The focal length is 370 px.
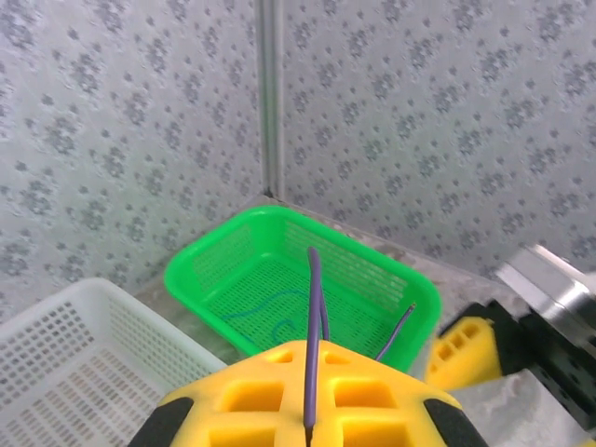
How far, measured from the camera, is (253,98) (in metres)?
0.780

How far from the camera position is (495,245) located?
2.321ft

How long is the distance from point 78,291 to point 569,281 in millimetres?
564

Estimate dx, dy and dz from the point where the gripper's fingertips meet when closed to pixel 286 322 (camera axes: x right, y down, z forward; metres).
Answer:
(-0.028, 0.125, 0.501)

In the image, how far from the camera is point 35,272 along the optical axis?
1.648ft

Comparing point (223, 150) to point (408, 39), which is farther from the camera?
point (223, 150)

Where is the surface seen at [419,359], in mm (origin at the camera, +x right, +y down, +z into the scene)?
(177, 206, 551)

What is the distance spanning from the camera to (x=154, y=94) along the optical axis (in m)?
0.569

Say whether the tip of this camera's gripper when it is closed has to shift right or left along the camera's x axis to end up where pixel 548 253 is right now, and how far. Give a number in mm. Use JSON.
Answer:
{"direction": "right", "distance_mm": 127}

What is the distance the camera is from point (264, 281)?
26.16 inches

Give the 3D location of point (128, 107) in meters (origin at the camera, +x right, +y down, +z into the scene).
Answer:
(-0.258, -0.173, 0.539)

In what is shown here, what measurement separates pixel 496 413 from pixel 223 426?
1.839 feet

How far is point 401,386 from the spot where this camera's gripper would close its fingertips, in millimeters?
31

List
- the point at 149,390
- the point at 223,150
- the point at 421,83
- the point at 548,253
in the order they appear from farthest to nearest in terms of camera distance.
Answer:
the point at 223,150 → the point at 421,83 → the point at 149,390 → the point at 548,253

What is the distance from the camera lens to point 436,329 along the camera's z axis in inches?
23.45

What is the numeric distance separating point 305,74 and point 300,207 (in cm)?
32.6

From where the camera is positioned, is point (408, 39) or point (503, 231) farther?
point (503, 231)

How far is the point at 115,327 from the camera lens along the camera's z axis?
1.749 feet

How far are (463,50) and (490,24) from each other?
0.049 m

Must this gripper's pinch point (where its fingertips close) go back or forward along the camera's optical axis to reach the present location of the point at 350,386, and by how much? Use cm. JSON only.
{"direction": "back", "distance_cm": 2.1}

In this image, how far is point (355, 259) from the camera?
2.009 ft

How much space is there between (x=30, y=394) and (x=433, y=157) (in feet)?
2.413

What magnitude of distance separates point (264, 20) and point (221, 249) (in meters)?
0.446

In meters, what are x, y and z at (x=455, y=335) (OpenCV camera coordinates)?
(0.108, 0.079, 0.257)

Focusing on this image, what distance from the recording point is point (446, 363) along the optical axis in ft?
0.815

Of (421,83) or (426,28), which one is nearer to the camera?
(426,28)

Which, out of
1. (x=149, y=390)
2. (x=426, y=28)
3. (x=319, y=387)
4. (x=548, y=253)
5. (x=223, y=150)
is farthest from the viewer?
(x=223, y=150)
